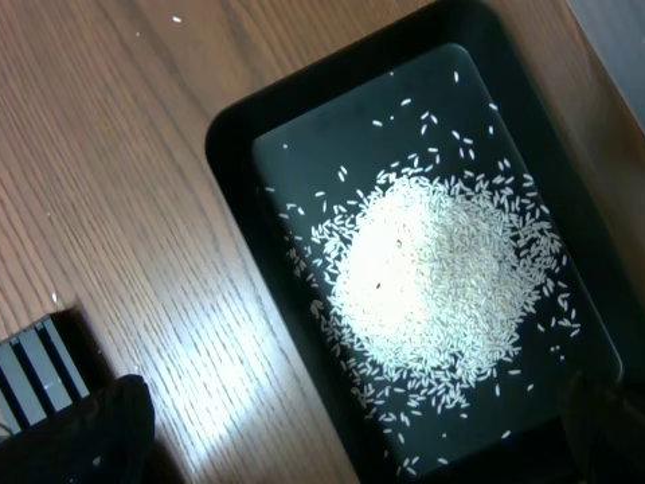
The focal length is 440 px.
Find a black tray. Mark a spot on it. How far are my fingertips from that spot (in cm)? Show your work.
Where the fingertips would meet: pixel (350, 397), depth ≈ 9.5 cm
Black tray: pixel (294, 132), depth ≈ 28.7 cm
Ahead = object depth - fingertip depth = 28.7 - 9.5 = 19.2 cm
Right of the fingertips ≈ -3.8 cm
Down from the fingertips ≈ -10.6 cm
Total distance = √(ahead² + right² + down²) = √(19.2² + (-3.8)² + (-10.6)²) = 22.3 cm
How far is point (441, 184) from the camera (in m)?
0.281
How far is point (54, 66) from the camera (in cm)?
30.1
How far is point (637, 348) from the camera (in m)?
0.263
